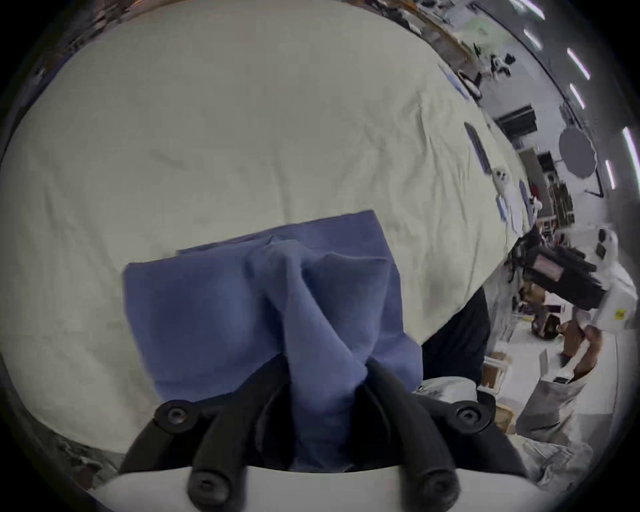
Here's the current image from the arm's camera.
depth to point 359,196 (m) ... 0.19
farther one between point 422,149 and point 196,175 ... point 422,149
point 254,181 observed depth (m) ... 0.15
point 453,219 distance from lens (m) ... 0.27
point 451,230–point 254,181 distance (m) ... 0.29
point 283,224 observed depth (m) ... 0.16
